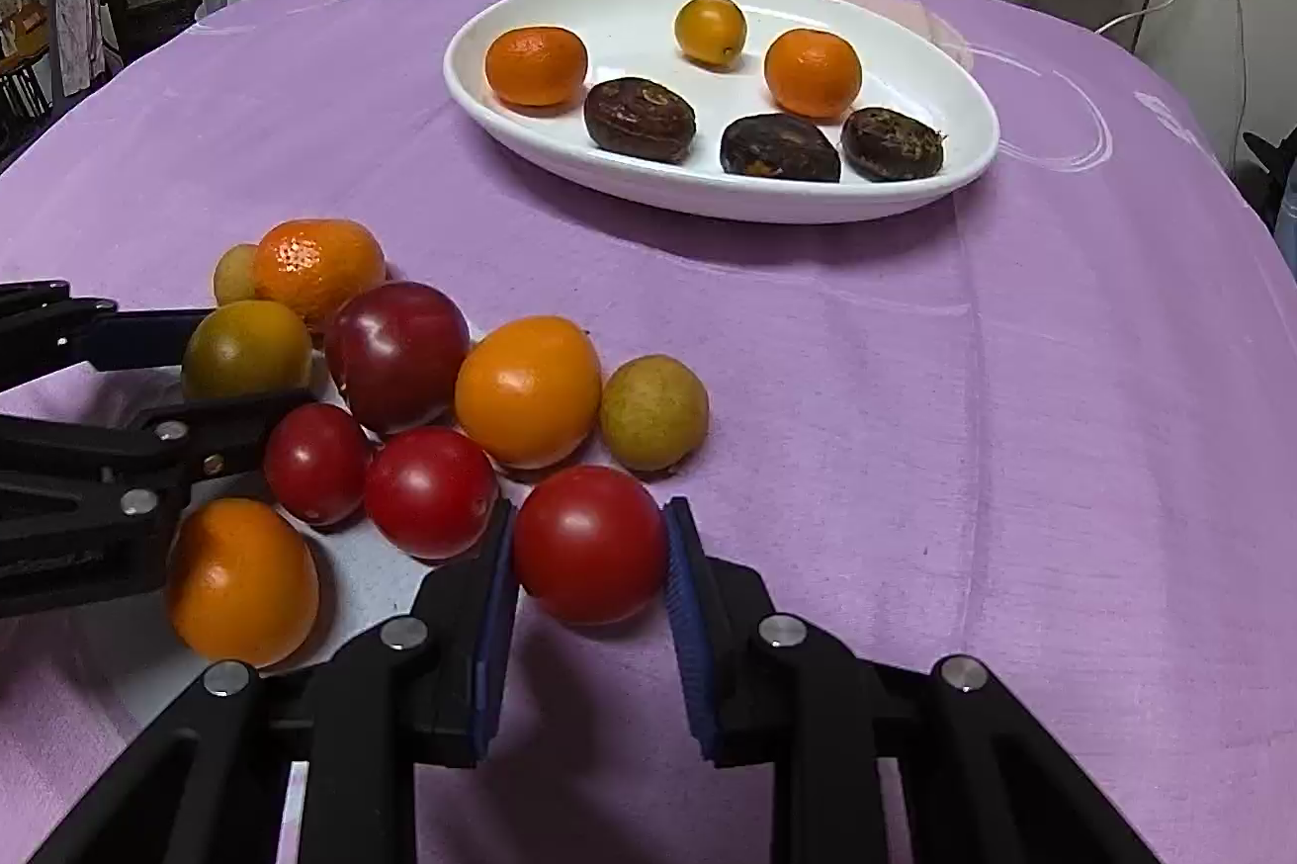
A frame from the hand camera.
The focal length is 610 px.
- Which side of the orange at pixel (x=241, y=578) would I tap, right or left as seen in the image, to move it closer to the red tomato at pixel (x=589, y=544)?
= left
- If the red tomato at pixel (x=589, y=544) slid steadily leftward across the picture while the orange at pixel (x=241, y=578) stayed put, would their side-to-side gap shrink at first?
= yes
